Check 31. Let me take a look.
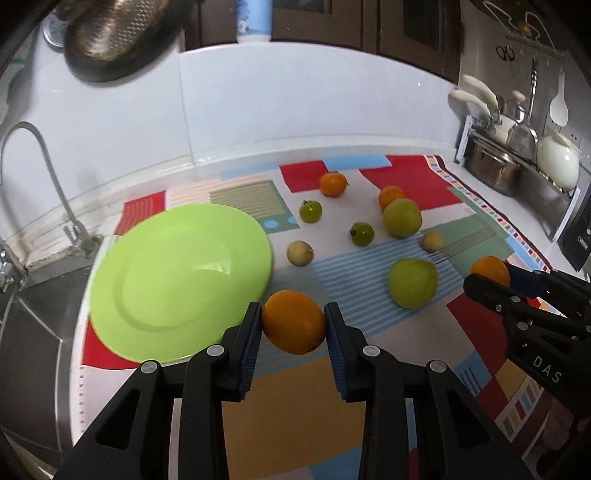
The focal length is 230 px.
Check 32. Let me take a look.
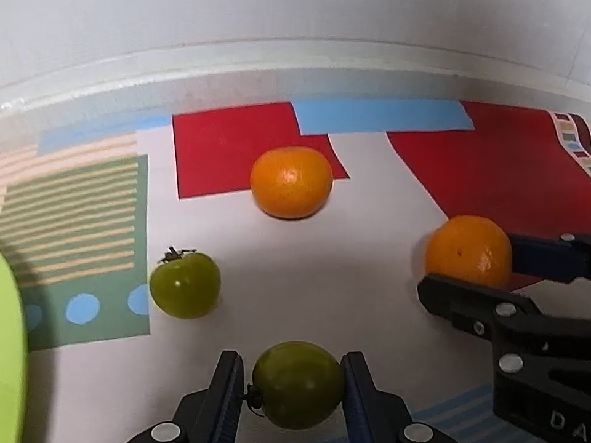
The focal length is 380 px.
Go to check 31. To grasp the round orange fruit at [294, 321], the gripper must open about 3 centimetres.
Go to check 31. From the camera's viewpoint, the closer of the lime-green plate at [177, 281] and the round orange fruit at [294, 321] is the round orange fruit.
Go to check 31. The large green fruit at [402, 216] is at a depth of 25 centimetres.
